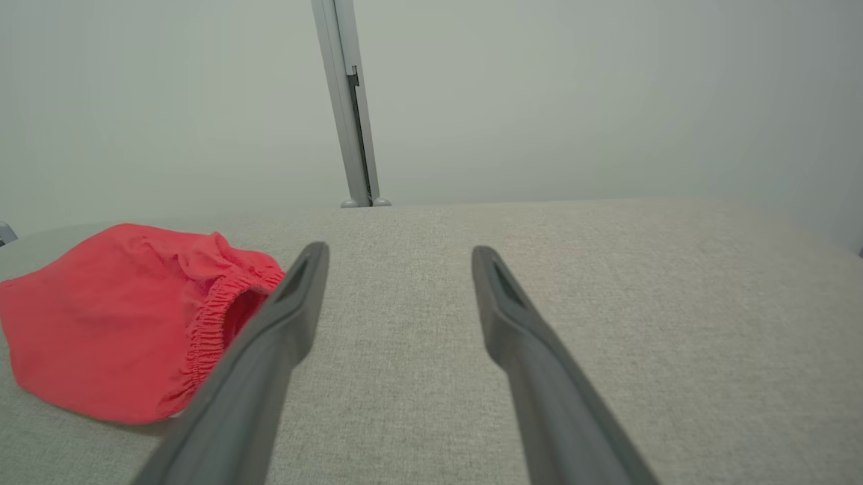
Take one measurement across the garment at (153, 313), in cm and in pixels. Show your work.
Physical size ~ 19.6 cm
Edge pixels: (19, 383), (268, 255)
Size in pixels = sqrt((268 - 19)**2 + (383 - 255)**2) = 280 px
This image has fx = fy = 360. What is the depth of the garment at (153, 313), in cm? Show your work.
Distance = focal length * physical size / size in pixels = 360 * 19.6 / 280 = 25.2 cm
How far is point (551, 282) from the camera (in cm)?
29.2
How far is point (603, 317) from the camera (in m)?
0.26
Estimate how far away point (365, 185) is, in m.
0.76
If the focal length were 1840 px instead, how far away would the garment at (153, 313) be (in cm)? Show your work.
Distance = focal length * physical size / size in pixels = 1840 * 19.6 / 280 = 128.8 cm
